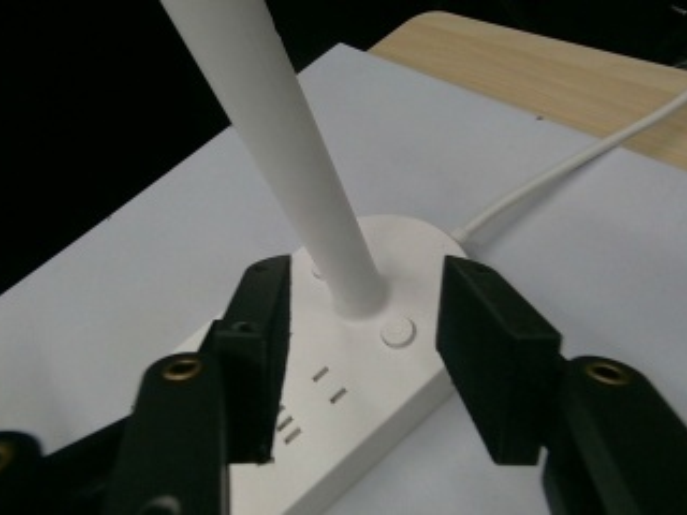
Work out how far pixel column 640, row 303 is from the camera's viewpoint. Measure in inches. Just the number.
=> 8.3
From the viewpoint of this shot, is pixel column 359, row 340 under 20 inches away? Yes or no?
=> Yes.
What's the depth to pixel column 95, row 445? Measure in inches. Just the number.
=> 2.5
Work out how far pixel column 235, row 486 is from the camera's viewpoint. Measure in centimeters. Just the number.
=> 18.4
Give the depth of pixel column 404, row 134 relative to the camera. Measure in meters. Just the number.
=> 0.322
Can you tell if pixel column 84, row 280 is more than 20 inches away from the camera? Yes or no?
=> No.
